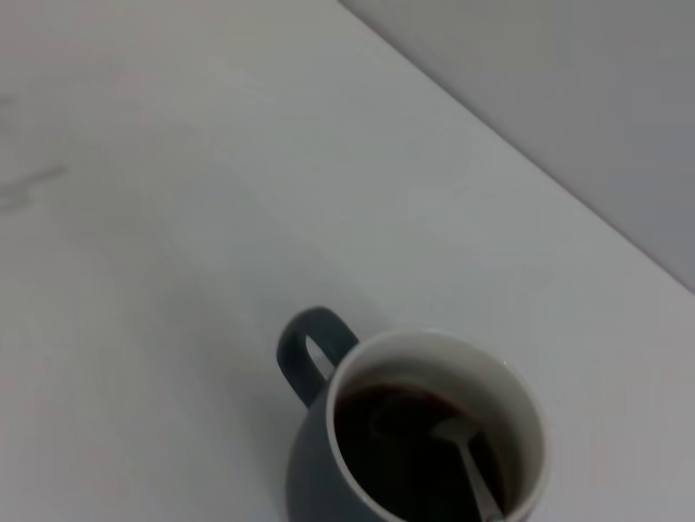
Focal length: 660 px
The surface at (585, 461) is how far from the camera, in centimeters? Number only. 32.4
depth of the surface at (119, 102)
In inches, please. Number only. 16.5
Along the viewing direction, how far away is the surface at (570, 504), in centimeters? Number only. 30.9
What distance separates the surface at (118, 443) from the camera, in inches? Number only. 11.3
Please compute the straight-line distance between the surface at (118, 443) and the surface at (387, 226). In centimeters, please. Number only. 19.0
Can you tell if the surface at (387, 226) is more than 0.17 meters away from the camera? yes
